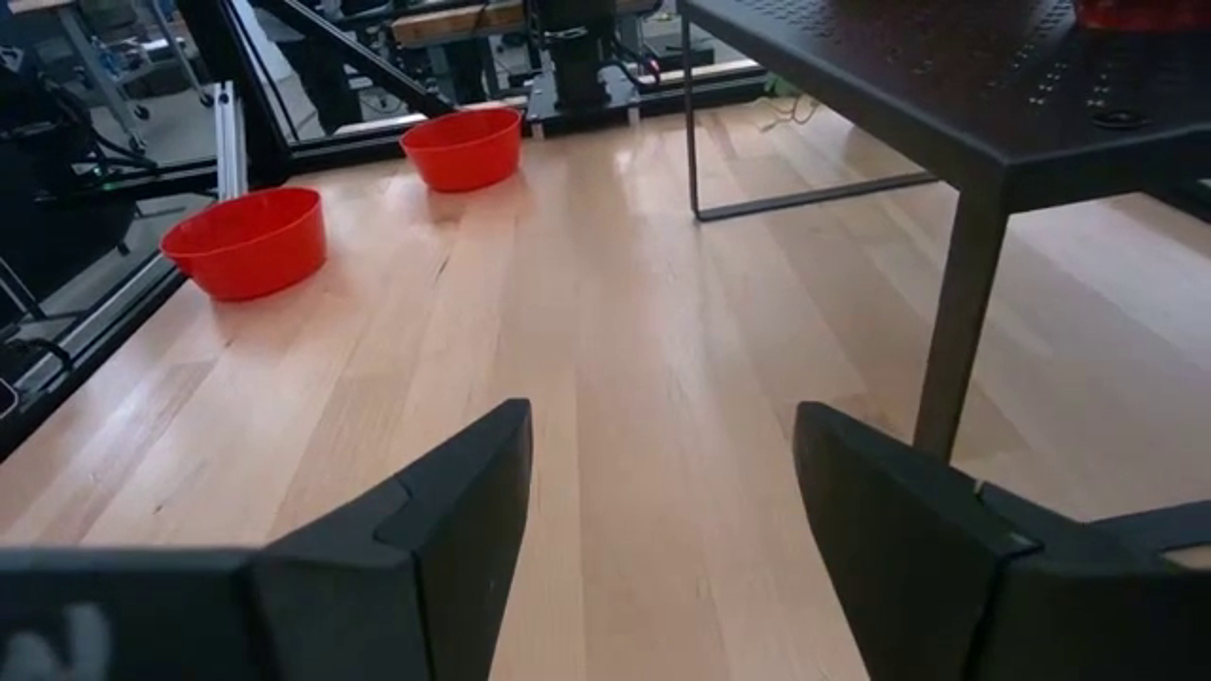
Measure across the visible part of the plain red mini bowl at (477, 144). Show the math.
True size ≈ 10.8 cm
Edges: (416, 165), (520, 135)
Size in the image = √((520 − 416)² + (165 − 135)²) = 108 px
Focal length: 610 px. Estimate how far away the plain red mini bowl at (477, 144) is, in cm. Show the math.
Depth = focal length × true size / size in the image = 610 × 10.8 / 108 = 61.0 cm
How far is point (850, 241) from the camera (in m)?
0.427
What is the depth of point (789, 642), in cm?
21.9
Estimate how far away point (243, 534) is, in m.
0.286
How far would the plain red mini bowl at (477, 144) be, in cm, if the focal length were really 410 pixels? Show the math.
Depth = focal length × true size / size in the image = 410 × 10.8 / 108 = 41.0 cm
